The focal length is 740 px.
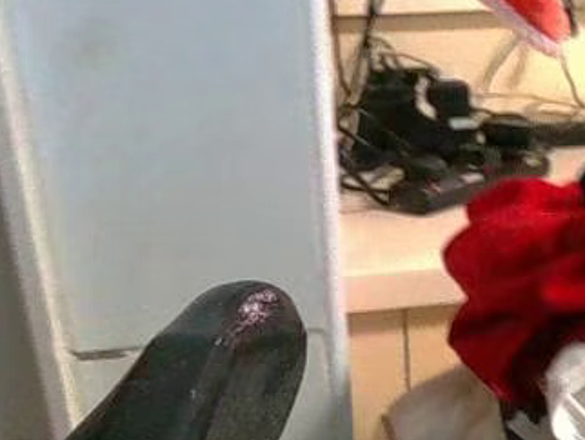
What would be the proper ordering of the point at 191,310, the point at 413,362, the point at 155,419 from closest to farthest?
1. the point at 155,419
2. the point at 191,310
3. the point at 413,362

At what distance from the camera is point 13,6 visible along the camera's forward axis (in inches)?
12.69

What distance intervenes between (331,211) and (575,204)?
0.122 metres

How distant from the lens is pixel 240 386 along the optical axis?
0.257 feet

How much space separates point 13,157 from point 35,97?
27mm

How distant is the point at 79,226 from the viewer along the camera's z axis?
1.151 feet

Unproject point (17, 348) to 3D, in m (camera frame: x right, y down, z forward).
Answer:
(-0.124, 0.059, 0.357)

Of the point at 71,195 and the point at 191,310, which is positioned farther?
the point at 71,195

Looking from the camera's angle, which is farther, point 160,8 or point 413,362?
point 413,362

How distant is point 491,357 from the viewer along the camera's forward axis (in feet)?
1.089

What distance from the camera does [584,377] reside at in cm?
29.0

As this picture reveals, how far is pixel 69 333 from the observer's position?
0.366 m

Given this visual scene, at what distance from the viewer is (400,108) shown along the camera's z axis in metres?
0.950

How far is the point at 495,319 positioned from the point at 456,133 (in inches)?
24.22

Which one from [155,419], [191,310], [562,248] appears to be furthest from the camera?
[562,248]

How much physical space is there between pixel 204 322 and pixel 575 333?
10.35 inches

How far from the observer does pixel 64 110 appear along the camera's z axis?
336mm

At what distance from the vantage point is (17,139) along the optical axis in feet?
1.090

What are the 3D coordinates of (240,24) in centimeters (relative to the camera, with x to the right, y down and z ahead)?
(-2.1, -8.4, 33.0)

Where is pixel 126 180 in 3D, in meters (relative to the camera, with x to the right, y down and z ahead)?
(-0.073, -0.017, 0.346)

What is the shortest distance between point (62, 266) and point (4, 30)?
105 mm

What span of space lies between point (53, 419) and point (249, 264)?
0.394 feet
